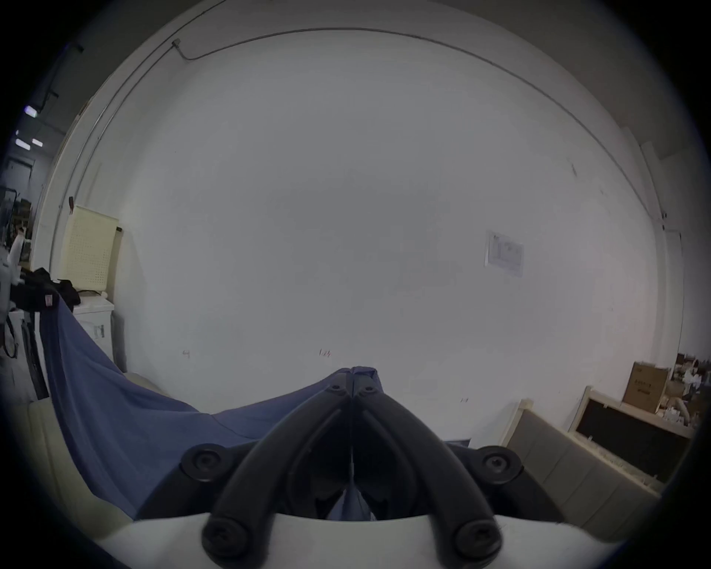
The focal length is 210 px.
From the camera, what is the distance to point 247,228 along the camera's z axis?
74.8cm

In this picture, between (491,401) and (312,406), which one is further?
(491,401)

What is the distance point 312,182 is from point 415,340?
0.721 m

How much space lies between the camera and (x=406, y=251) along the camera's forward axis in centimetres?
74.8

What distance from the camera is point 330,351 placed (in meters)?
0.734

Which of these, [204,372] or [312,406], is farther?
[204,372]

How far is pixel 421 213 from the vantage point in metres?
0.752

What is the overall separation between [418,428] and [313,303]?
2.299 ft

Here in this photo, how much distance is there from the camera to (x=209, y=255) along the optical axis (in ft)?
2.445

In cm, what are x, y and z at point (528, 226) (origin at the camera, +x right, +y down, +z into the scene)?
(82.6, -27.7, 75.6)

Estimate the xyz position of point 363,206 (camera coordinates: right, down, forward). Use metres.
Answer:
(0.029, -0.293, 0.751)

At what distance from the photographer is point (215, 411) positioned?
2.329 feet

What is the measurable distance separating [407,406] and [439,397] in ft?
0.439

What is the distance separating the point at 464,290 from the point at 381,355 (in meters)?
0.401

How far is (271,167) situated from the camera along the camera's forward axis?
0.754m

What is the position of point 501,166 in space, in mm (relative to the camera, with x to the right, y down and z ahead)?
(719, -583, 763)

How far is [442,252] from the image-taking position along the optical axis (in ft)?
2.458

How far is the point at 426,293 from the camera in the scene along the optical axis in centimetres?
74.5

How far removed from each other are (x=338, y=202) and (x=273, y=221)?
0.263 meters

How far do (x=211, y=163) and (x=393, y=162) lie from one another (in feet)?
2.832
